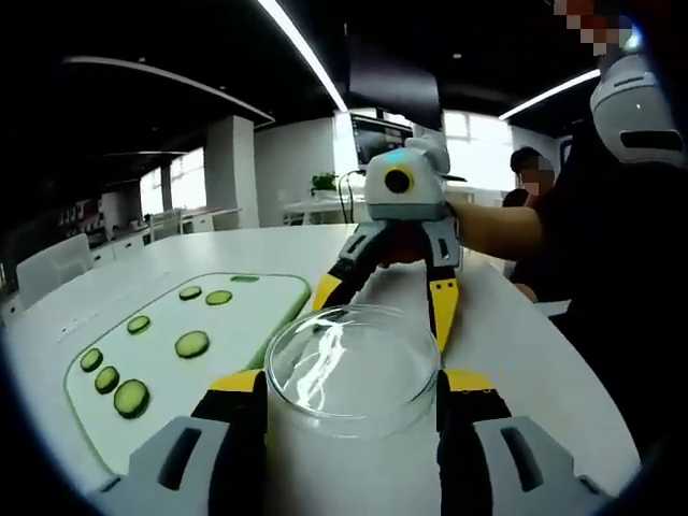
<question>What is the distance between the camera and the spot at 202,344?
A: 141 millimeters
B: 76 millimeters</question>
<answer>A: 141 millimeters</answer>
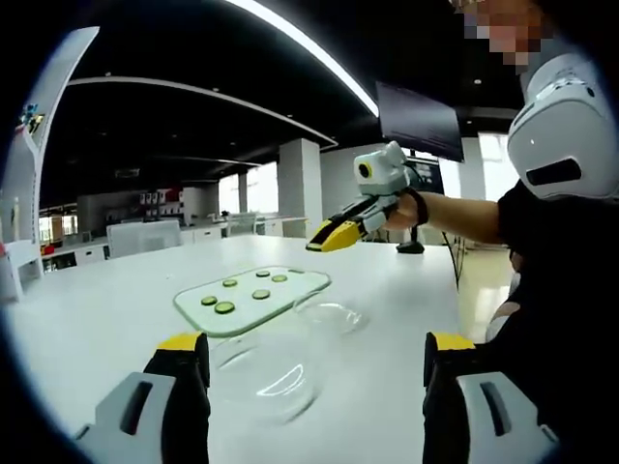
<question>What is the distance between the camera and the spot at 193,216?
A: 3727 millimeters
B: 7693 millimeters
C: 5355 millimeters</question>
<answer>C: 5355 millimeters</answer>
